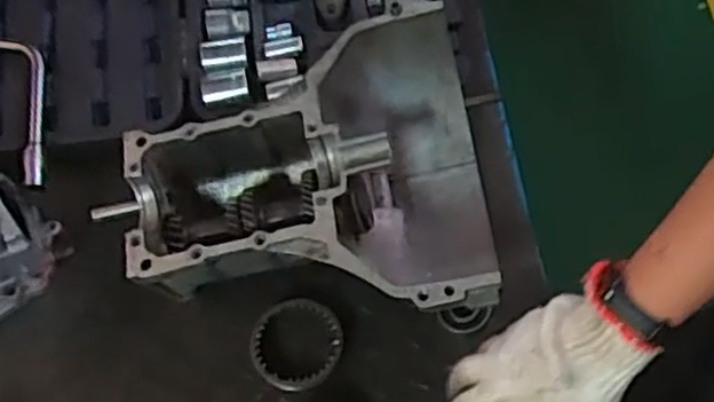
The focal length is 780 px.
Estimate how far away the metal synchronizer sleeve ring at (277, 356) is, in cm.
70.5
